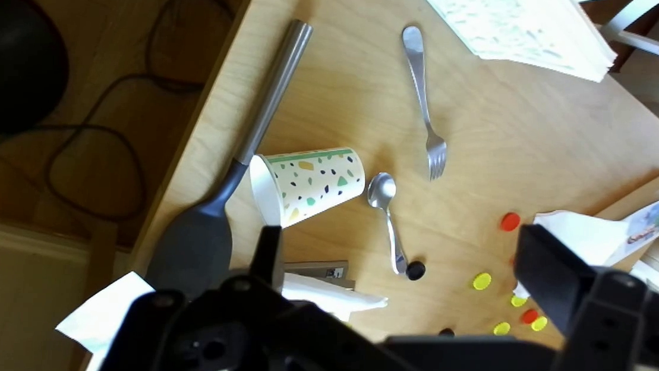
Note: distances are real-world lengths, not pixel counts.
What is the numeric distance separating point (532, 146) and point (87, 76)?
0.996 meters

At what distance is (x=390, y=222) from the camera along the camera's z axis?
595 millimetres

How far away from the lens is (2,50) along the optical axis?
3.116ft

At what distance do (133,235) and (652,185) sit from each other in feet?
4.032

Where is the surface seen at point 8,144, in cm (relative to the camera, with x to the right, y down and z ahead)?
(-78.6, -10.0, 105.4)

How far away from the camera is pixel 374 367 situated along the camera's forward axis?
0.078 m

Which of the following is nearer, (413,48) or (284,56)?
(284,56)

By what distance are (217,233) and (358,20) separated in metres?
0.284

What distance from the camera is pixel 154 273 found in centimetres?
47.2

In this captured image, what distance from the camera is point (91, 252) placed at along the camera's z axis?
1.089m

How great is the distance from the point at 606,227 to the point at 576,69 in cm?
43.6

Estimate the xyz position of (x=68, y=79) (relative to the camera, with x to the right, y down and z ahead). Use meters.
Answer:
(-0.630, -0.254, 1.039)

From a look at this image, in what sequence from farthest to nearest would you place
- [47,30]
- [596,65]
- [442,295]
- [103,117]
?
[103,117] → [47,30] → [442,295] → [596,65]

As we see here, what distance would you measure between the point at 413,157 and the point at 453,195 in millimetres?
101

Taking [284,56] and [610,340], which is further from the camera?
[284,56]

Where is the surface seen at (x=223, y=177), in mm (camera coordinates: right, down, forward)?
(-119, -9, 487)

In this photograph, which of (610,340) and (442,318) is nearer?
(610,340)

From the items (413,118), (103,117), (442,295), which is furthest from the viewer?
(103,117)

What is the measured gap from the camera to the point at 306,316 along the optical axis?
94mm

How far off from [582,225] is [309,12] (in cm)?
58.0

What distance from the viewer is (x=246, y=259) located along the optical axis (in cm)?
54.4

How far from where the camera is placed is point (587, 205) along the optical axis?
75.1 cm

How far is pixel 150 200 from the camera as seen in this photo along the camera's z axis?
121.4 centimetres
